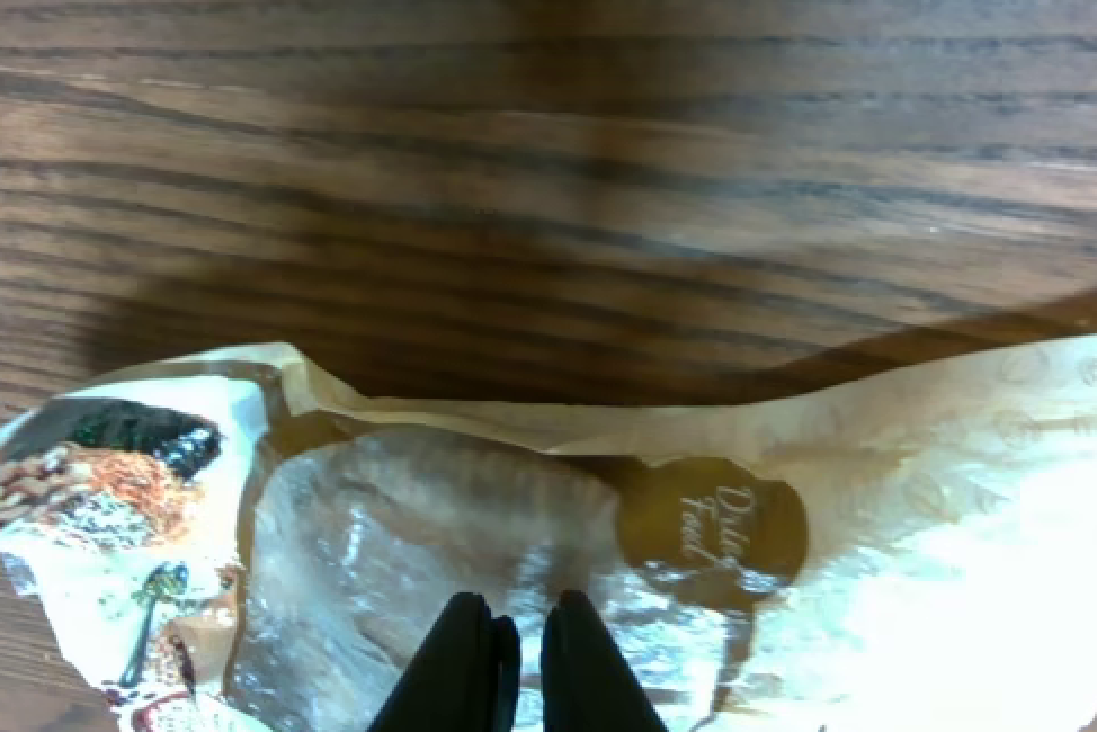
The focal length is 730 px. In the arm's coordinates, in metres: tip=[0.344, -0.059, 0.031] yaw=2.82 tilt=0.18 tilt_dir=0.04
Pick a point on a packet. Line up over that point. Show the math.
Packet: at (886, 557)
Spot straight below the gripper: (531, 461)
Error right in the image ≈ 0.052 m
Error up in the image ≈ 0.007 m (measured in the arm's xy plane; from this camera angle, the point appears below the landing spot)
Image right, in the arm's axes = (cos(yaw), sin(yaw)) = (cos(2.82), sin(2.82)) = (-0.949, 0.316)
Image up, in the arm's axes = (-sin(yaw), cos(yaw)) = (-0.316, -0.949)
Move = error right × image right + error up × image up = 0.052 × (-0.949, 0.316) + 0.007 × (-0.316, -0.949) = (-0.052, 0.010) m
New position = tip + move = (0.344, -0.059) + (-0.052, 0.010) = (0.292, -0.049) m
Distance to move = √((-0.052)² + 0.010²) = 0.053 m
Already lined up (within 0.02 m)? 0.053 ≥ 0.02, so no
